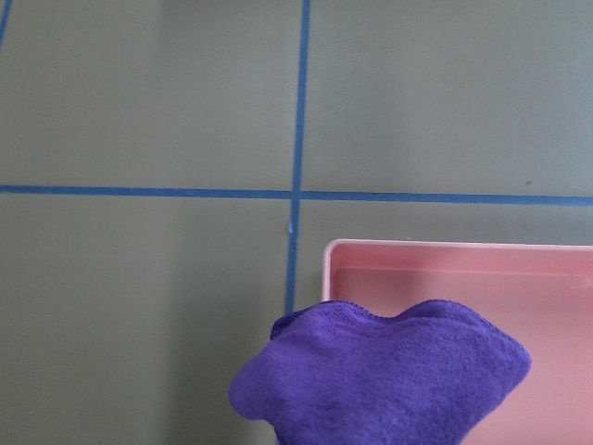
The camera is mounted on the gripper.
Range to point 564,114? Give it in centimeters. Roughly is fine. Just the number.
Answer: 49
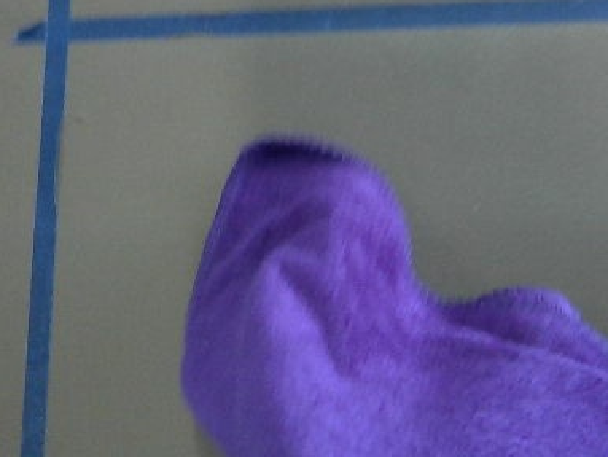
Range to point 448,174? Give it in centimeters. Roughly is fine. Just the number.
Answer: 28
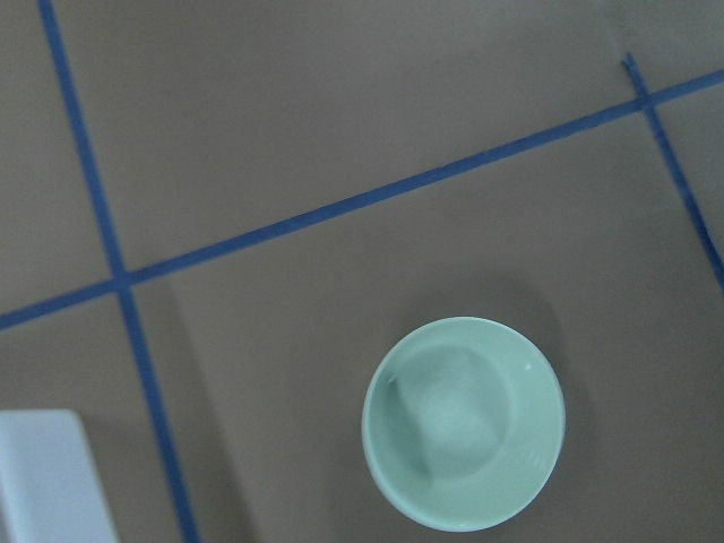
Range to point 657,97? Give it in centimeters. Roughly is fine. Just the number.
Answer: 40
